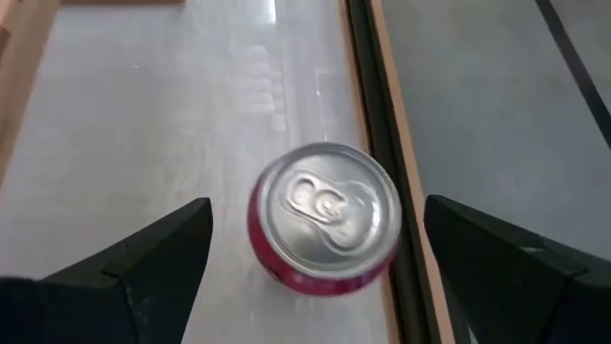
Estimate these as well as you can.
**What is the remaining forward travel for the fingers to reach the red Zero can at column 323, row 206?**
About 2.4 centimeters, forward only.

